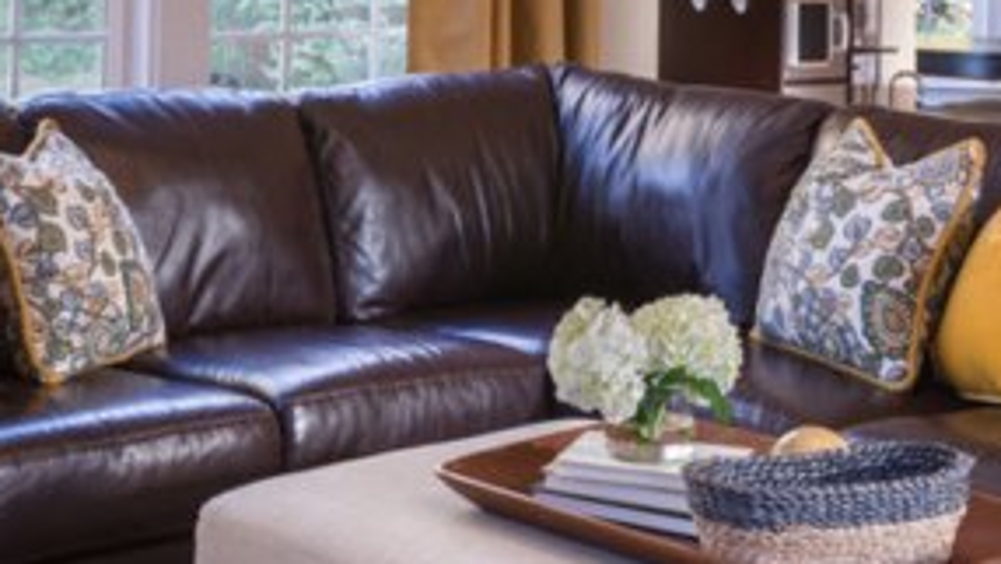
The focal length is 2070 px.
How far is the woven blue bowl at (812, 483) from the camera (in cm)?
199.9
